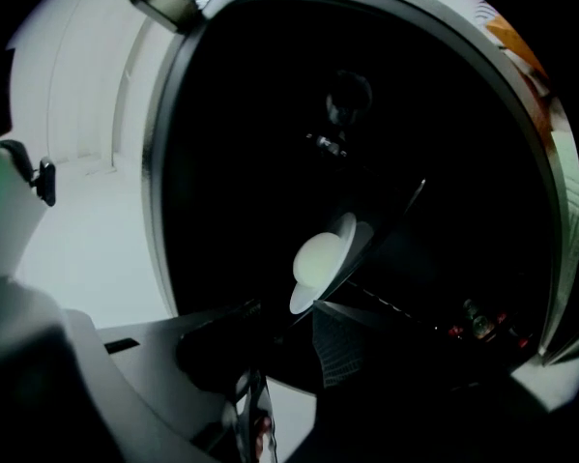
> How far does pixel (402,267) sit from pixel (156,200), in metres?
0.492m
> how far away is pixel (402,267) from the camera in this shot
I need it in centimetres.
34.0cm
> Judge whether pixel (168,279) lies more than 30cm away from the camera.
nope
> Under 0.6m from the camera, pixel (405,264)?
yep
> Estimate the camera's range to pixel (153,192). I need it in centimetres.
6.9cm
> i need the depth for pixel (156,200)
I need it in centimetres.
7.1cm
